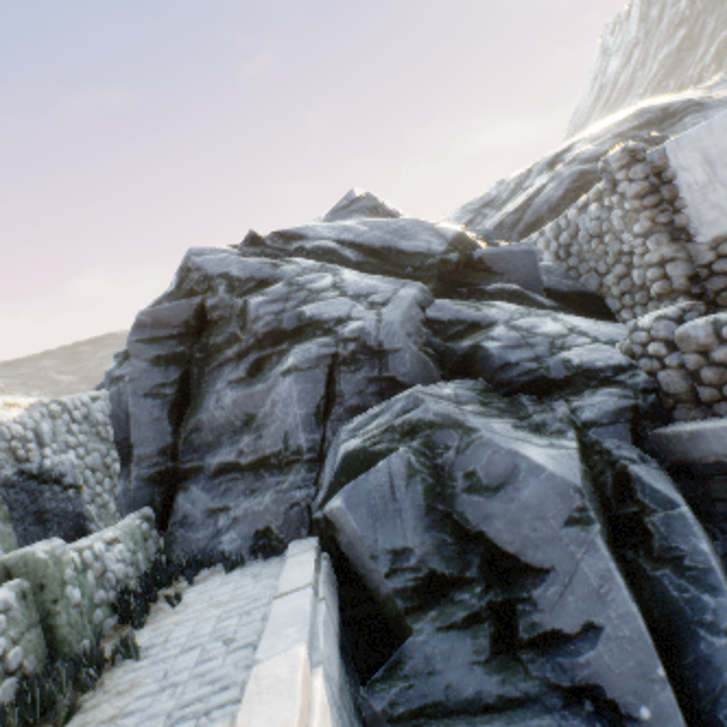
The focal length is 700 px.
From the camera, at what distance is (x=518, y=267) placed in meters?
10.7

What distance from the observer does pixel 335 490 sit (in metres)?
8.21

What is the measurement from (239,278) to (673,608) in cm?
716

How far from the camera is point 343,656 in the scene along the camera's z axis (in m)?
7.05

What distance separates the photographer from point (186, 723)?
4.82m

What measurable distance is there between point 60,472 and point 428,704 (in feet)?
17.4

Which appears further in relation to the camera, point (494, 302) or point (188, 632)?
point (494, 302)

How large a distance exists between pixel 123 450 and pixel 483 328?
686 centimetres

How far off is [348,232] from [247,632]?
7.14 m

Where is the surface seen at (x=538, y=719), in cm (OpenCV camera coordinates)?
(151, 301, 683)

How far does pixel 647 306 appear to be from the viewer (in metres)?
9.51

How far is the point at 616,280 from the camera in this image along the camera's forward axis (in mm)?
9980

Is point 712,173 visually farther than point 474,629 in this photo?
Yes

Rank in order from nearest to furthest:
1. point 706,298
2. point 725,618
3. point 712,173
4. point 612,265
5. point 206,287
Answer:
point 725,618, point 712,173, point 706,298, point 612,265, point 206,287

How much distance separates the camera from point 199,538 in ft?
33.6

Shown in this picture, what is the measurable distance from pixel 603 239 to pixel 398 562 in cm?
540

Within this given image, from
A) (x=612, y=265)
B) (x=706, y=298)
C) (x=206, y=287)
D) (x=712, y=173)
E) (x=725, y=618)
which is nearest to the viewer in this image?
(x=725, y=618)

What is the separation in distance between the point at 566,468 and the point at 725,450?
5.22ft

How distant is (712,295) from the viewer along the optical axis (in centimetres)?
831

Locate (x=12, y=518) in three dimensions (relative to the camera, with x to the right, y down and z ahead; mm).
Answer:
(-4116, 1734, 8454)

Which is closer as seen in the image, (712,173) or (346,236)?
(712,173)

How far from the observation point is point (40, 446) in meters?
9.76

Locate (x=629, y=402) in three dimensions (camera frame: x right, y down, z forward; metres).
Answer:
(3.01, 0.37, 8.25)
